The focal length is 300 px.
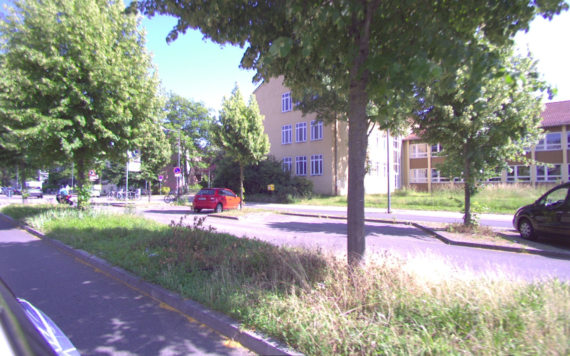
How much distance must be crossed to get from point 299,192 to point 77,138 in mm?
18498

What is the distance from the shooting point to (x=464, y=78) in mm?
2585

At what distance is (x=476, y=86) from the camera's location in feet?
8.74

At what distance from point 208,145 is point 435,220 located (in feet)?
146

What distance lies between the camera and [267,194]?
26615 millimetres

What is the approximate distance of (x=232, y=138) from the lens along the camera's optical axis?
15.5 meters

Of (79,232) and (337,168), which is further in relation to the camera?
(337,168)

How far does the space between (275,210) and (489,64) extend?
16.8 m

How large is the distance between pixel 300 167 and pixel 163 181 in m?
31.2

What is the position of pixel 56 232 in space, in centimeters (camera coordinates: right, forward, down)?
(-591, 781, 142)

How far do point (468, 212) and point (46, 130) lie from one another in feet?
43.0

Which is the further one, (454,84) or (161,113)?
(161,113)

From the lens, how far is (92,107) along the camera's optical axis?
979 centimetres

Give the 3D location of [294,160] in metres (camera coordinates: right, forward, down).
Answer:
(1.56, 32.18, -1.68)

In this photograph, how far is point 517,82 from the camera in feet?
7.86

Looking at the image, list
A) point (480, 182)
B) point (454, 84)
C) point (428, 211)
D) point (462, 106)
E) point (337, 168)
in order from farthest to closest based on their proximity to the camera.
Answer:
point (337, 168), point (428, 211), point (480, 182), point (462, 106), point (454, 84)

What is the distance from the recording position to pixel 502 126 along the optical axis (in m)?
8.72

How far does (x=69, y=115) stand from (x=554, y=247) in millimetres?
14023

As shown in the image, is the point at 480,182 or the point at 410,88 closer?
the point at 410,88

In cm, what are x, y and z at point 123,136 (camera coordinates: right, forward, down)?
(-595, 1126, -149)

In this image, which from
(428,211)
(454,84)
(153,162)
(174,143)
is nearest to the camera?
(454,84)

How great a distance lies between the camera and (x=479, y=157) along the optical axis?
8.96 metres

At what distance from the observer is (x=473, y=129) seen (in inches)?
352
